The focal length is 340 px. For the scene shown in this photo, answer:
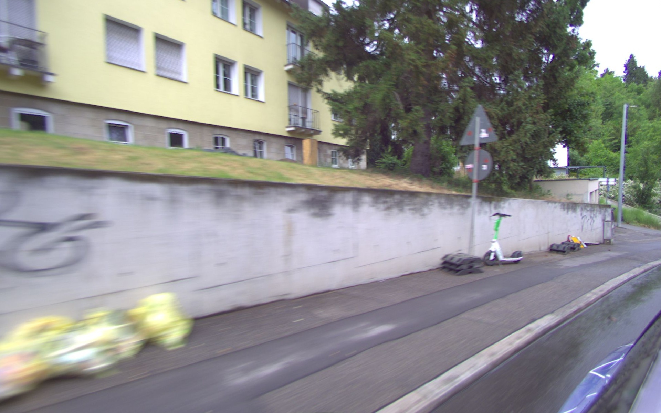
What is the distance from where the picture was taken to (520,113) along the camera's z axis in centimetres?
937

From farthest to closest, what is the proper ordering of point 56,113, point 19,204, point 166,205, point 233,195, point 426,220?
point 56,113 → point 426,220 → point 233,195 → point 166,205 → point 19,204

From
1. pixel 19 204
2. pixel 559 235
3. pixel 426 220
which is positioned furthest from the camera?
pixel 559 235

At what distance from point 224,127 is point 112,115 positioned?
13.7 feet

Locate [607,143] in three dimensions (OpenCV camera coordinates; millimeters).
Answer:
(46629, -9398, 56616)

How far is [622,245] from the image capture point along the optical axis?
12.8 meters

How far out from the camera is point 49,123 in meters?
9.47

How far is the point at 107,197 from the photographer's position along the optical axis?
10.5ft

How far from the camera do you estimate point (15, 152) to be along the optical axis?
4263 millimetres

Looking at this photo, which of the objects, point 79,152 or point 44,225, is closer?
point 44,225

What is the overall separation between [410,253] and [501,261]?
3.04 m

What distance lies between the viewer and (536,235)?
991 centimetres

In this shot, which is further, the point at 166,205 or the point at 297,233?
the point at 297,233

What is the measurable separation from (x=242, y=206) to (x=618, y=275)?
7.71 m

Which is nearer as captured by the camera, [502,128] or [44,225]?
[44,225]

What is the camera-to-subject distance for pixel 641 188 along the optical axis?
28.1 meters

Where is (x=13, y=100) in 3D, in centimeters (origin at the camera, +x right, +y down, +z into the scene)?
(-805, -254, 881)

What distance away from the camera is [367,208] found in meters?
5.54

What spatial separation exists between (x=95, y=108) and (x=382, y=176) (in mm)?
8793

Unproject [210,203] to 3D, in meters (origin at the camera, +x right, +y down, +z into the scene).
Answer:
(-1.30, 0.01, 3.85)

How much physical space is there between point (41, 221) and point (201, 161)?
3.21m

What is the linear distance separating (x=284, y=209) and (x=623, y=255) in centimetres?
1080

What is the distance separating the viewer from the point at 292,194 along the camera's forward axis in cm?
458
